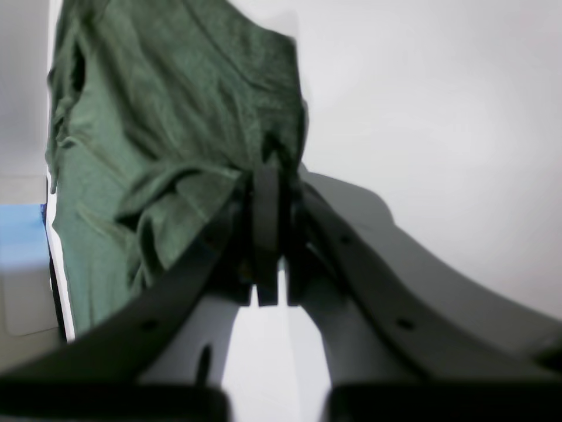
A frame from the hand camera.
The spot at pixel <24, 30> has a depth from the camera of 57.7 cm.
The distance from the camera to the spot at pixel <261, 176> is 10.5 cm.
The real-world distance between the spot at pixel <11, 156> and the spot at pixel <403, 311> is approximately 89.7 cm.
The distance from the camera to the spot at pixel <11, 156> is 70.9 cm.
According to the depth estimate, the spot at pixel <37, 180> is 77.4 cm from the camera.
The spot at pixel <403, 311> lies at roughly 6.0 cm from the camera.
